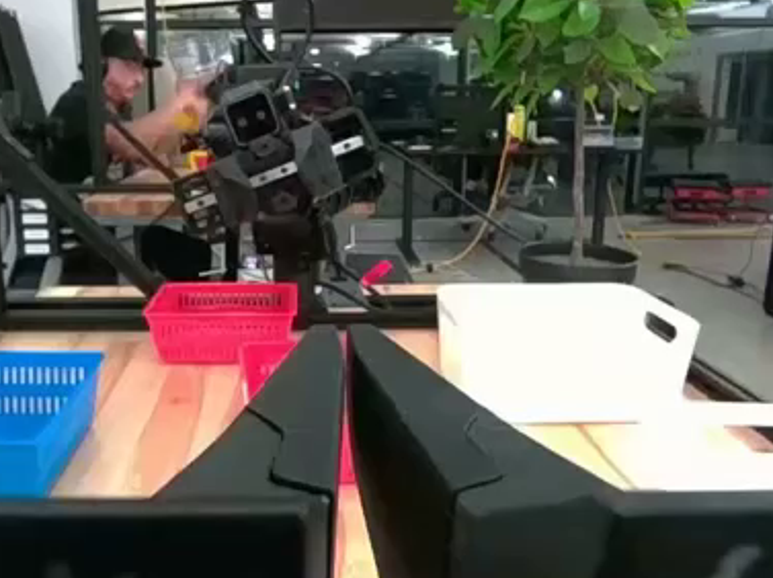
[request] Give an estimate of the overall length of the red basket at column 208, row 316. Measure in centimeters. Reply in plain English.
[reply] I'd guess 14.4 centimetres.
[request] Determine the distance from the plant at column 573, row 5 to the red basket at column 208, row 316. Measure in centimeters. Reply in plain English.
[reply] Close to 43.5 centimetres.
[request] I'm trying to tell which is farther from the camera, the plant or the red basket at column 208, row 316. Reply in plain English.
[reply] It's the red basket.
